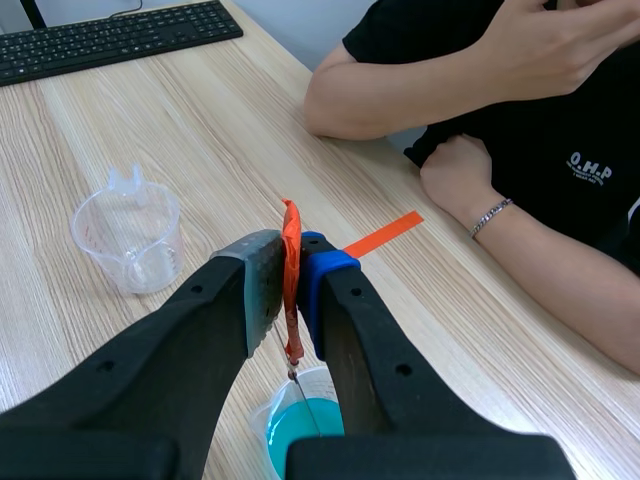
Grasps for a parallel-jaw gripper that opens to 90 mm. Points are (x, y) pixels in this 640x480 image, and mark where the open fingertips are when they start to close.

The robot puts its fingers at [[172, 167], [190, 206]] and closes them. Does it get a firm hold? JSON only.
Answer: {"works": false, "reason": "finger_hits_object"}

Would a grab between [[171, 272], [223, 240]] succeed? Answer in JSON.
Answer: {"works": false, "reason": "slips"}

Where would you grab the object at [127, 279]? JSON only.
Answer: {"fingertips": [[145, 225], [188, 207]]}

